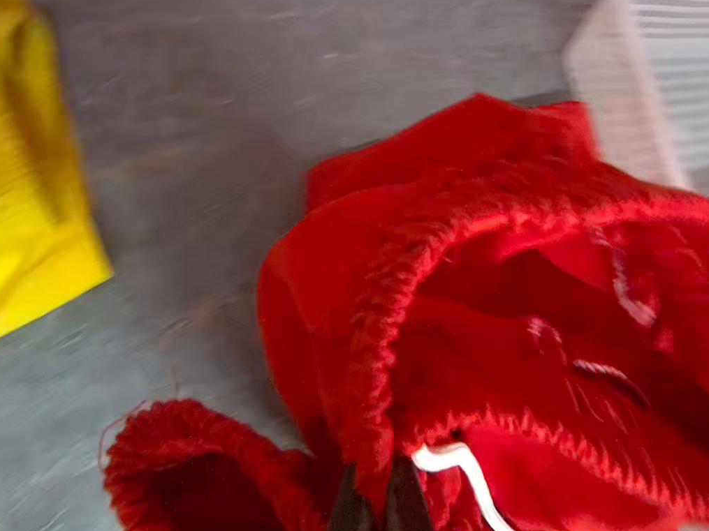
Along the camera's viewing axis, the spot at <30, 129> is 10.8 in out.
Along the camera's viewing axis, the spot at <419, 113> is 15.6 in out.
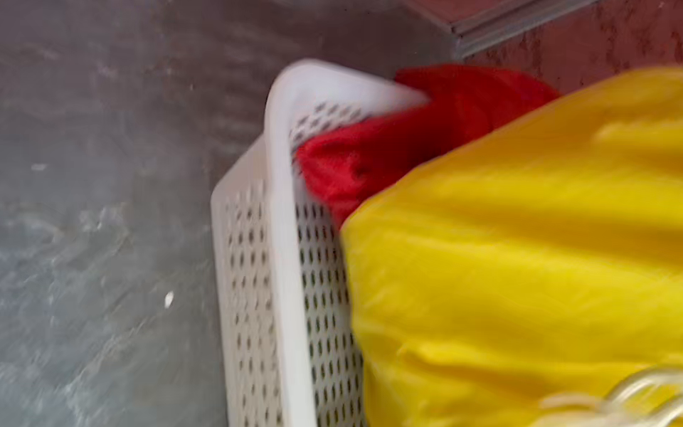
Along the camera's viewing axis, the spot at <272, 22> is 14.8 in out.
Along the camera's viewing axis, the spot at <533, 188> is 9.4 in out.
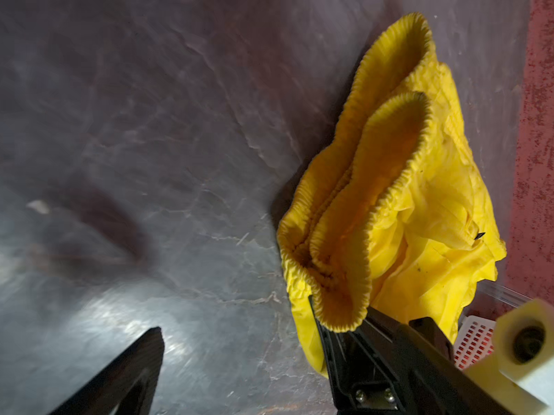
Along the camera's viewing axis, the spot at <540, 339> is 4.3 in out.
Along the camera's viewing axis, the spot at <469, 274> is 7.9 in out.
